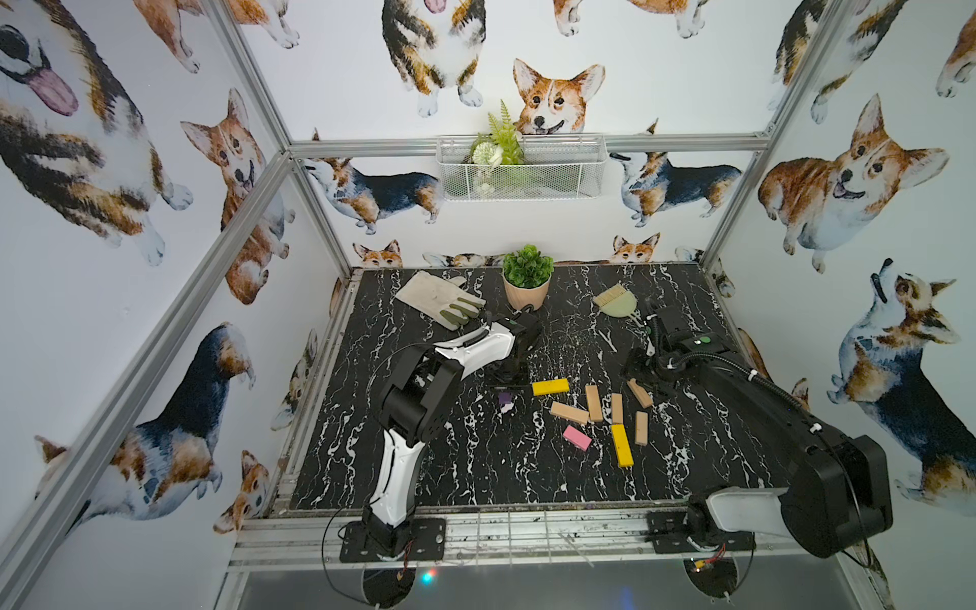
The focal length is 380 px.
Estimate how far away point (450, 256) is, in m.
1.254
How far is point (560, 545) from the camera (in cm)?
74.6
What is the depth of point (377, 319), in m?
1.112
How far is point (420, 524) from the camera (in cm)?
77.0
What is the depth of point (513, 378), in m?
0.847
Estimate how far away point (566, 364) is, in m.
1.012
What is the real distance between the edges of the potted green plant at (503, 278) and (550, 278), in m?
0.129
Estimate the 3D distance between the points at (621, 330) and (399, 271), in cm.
72.0
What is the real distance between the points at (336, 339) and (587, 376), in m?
0.714
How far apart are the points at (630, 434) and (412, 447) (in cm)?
54.8
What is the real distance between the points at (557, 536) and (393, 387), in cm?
48.4
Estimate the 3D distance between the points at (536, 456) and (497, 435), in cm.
10.1
